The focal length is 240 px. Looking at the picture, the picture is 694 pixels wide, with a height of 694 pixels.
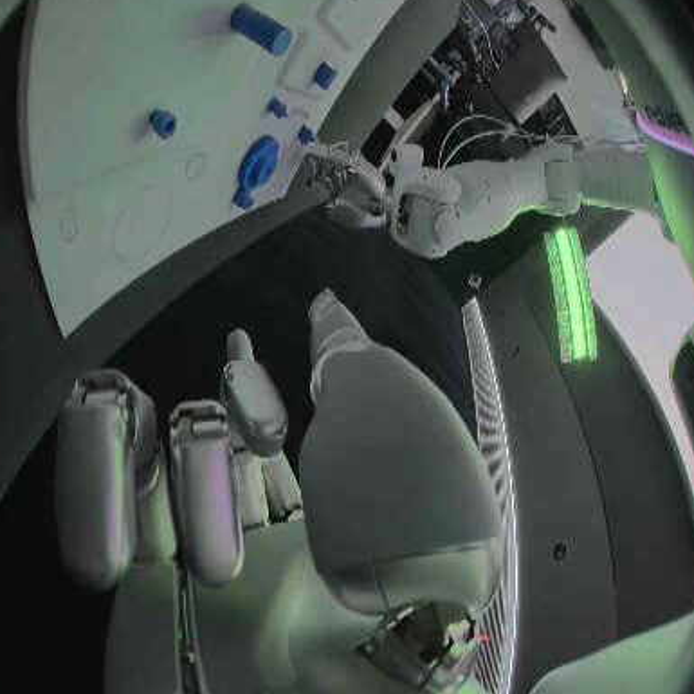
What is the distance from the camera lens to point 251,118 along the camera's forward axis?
0.630 ft

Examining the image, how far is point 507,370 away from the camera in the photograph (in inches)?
70.44

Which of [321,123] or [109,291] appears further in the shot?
[321,123]

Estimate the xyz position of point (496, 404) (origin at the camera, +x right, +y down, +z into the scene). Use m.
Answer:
(1.161, 0.324, 1.676)

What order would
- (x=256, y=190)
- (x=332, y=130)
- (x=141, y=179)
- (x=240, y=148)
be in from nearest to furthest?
(x=141, y=179) → (x=240, y=148) → (x=256, y=190) → (x=332, y=130)

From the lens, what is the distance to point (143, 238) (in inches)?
6.25

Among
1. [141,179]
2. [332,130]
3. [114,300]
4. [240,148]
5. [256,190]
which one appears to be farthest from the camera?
[332,130]

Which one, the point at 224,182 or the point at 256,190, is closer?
the point at 224,182

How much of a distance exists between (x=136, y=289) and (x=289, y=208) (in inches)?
15.42

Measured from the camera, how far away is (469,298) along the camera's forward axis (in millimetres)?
2662

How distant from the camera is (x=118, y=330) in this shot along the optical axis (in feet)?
0.632

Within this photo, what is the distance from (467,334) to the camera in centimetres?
244.3

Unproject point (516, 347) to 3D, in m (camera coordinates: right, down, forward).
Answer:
(1.460, -0.032, 1.840)

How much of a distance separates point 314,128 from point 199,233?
22.3 cm

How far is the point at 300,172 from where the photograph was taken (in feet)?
1.392

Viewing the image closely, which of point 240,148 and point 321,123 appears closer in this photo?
point 240,148

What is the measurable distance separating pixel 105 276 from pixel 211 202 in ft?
0.444

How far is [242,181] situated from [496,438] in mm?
1849

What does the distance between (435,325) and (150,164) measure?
2103mm

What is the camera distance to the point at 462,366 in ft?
6.833

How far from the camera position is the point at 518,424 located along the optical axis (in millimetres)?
1443

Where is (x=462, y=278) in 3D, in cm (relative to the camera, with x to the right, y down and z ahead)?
(131.1, -63.2, 259.6)

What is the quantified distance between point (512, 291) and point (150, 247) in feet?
9.422
